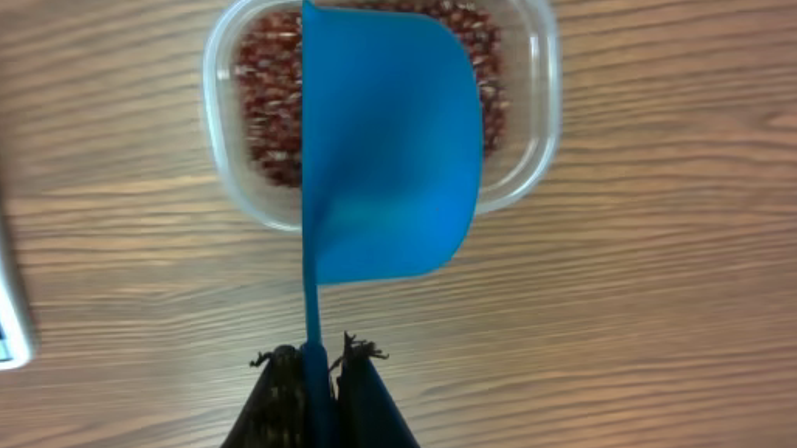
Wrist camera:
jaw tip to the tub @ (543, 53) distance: 18.7 cm.
